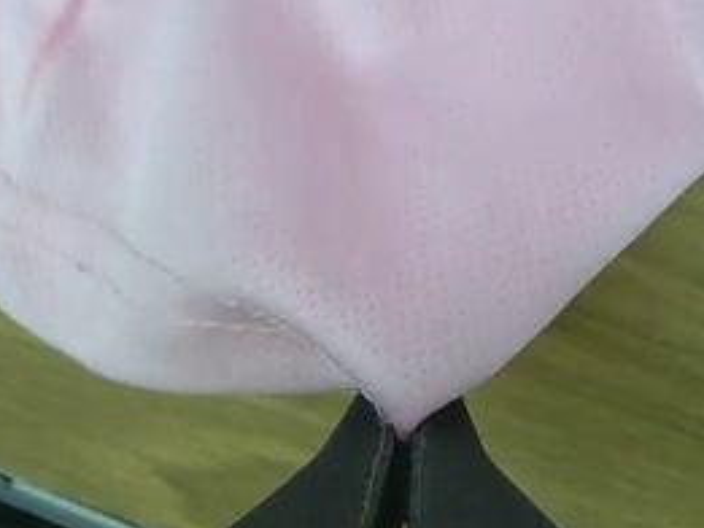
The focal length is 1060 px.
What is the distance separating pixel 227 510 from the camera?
21.1 centimetres

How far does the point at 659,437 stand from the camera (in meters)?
0.179

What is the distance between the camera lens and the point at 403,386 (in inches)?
5.48

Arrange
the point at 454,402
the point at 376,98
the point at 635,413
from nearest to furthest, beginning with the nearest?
1. the point at 454,402
2. the point at 376,98
3. the point at 635,413

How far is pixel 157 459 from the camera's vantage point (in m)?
0.210

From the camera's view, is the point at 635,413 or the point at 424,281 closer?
the point at 424,281

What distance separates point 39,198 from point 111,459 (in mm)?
63

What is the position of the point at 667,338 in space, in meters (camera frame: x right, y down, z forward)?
(0.052, 0.012, 0.172)

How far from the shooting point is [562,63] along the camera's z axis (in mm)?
146

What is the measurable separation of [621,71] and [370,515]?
0.079m

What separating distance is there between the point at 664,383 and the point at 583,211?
1.66 inches

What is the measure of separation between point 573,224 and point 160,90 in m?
0.064

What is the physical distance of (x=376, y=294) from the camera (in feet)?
0.480

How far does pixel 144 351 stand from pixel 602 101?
8.6 cm

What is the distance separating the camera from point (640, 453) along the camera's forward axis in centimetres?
18.1

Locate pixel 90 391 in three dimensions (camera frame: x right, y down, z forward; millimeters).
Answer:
(-50, 25, 209)

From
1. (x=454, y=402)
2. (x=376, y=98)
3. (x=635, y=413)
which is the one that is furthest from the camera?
(x=635, y=413)

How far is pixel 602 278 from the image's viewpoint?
17.1 cm

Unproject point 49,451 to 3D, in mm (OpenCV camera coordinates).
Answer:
(-60, 37, 217)

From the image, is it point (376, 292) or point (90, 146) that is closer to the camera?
point (376, 292)

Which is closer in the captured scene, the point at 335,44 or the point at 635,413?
the point at 335,44

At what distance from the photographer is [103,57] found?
165 millimetres

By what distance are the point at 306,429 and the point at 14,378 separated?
5.9 cm
